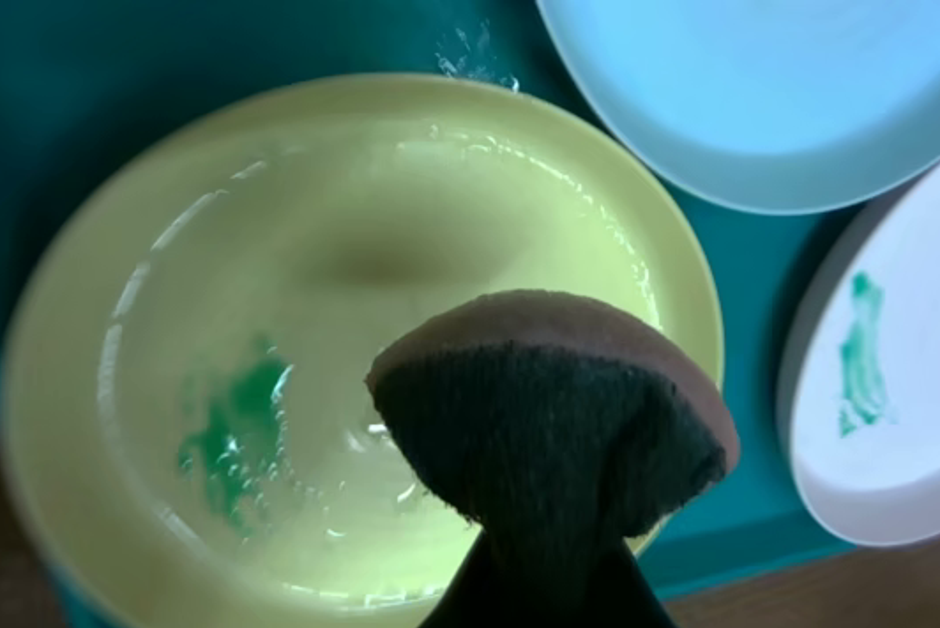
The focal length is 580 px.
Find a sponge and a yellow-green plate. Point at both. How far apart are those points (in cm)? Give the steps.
Sponge: pixel (559, 423), depth ≈ 7.0 cm
Yellow-green plate: pixel (371, 197), depth ≈ 14.9 cm
Offset in the image plane ≈ 6.5 cm
Depth offset = 14.9 - 7.0 = 7.9 cm
Straight-line distance = √(offset in the image plane² + depth offset²) = √(6.5² + 7.9²) = 10.2 cm
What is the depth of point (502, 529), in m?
0.070
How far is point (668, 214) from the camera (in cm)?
15.8
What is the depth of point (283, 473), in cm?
17.2
